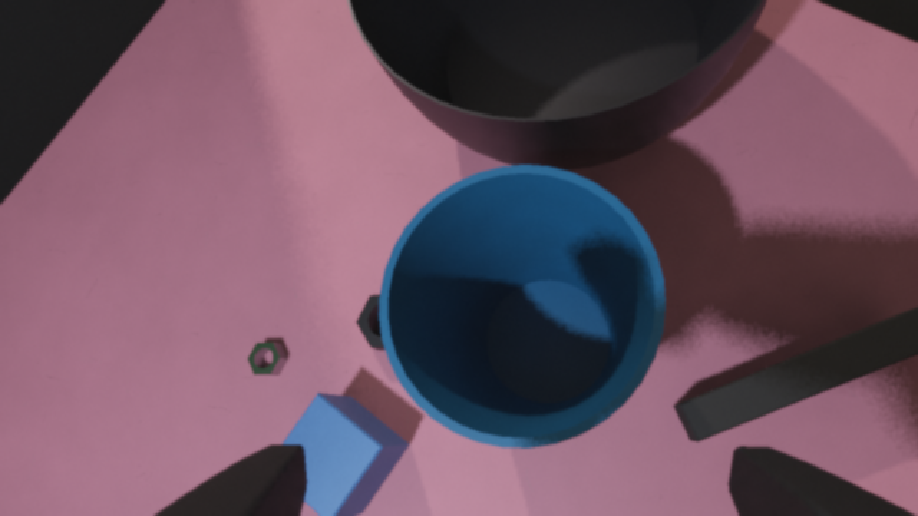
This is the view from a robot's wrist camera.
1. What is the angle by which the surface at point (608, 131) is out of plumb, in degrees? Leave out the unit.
3
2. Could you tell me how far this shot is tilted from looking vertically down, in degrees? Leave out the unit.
20
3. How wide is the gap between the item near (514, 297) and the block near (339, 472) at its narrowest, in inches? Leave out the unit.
1.8
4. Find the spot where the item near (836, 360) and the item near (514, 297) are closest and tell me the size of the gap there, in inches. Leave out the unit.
1.0
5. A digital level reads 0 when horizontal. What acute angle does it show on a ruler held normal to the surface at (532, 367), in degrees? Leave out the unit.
90
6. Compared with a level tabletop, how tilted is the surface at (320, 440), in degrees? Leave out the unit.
0
